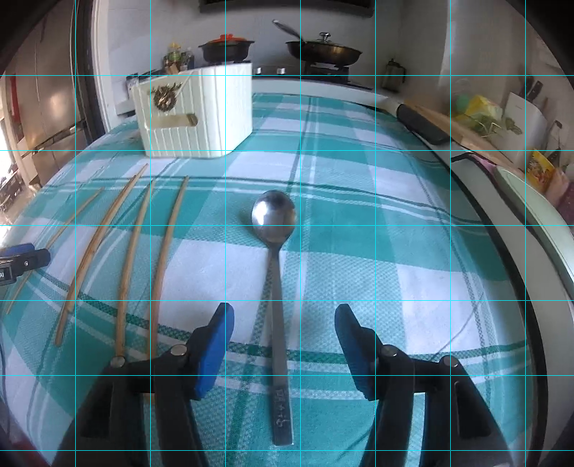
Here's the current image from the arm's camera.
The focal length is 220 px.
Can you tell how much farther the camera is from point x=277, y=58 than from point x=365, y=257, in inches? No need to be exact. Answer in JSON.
{"answer_in": 27}
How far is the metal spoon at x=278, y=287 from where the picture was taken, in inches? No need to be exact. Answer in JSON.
{"answer_in": 6}
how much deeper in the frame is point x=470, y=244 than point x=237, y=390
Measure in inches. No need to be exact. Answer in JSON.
{"answer_in": 3}
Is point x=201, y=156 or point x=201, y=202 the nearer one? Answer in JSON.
{"answer": "point x=201, y=202"}
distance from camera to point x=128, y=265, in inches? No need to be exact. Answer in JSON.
{"answer_in": 6}
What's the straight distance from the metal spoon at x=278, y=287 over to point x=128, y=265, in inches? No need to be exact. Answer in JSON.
{"answer_in": 5}
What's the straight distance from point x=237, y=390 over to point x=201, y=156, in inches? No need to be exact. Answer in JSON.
{"answer_in": 11}
